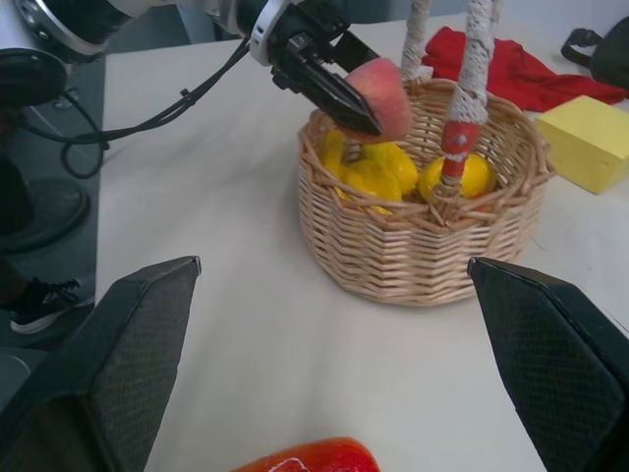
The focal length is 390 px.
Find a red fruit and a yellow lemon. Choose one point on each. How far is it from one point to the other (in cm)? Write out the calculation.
Red fruit: pixel (376, 79), depth ≈ 25.4 cm
Yellow lemon: pixel (389, 154), depth ≈ 36.6 cm
Offset across the image ≈ 4.1 cm
Depth offset = 36.6 − 25.4 = 11.2 cm
Straight-line distance = √(offset across the image² + depth offset²) = √(4.1² + 11.2²) = 11.9 cm
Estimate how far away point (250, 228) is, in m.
0.368
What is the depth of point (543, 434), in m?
0.070
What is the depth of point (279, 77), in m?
0.264
